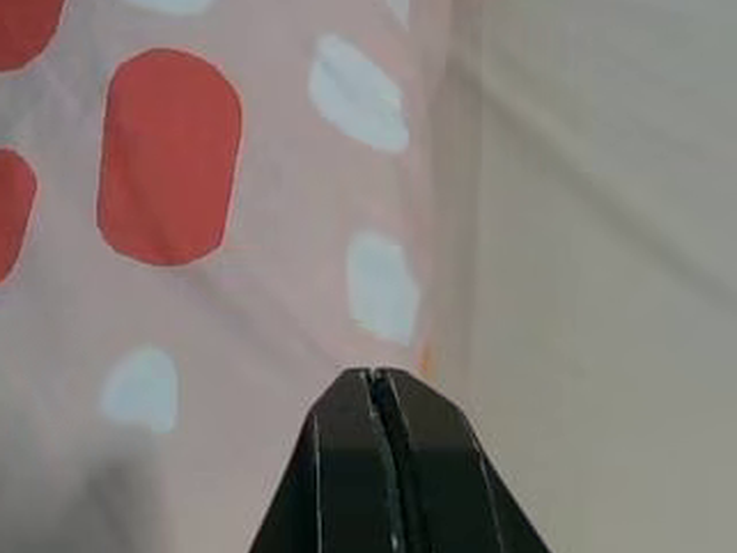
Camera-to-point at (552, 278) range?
From the viewpoint of this photo, the point at (552, 278) is 0.428 metres away.
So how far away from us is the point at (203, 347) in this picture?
The point at (203, 347) has a depth from the camera of 0.275 metres.
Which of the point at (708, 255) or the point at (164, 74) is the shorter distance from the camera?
The point at (708, 255) and the point at (164, 74) differ in depth, and the closer of them is the point at (164, 74).
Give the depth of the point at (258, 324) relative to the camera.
In this image, the depth of the point at (258, 324) is roughly 0.284 metres.
